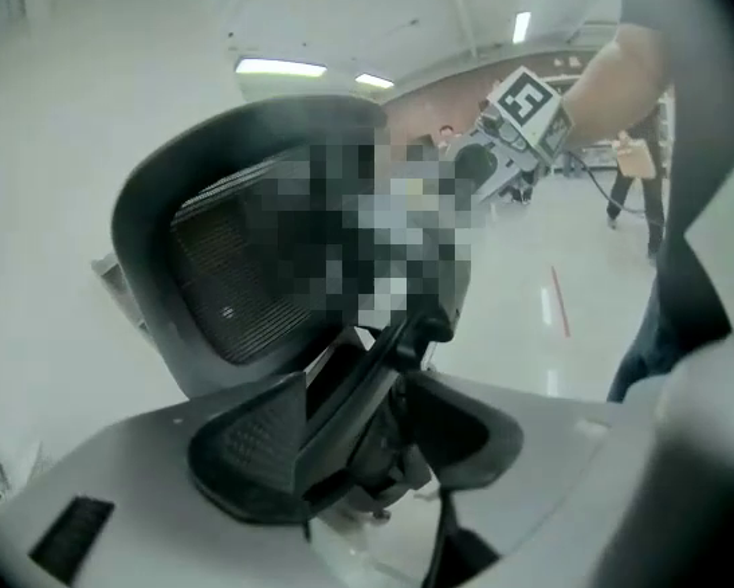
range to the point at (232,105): 66.8 cm
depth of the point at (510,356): 92.6 cm
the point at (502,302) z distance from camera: 97.5 cm
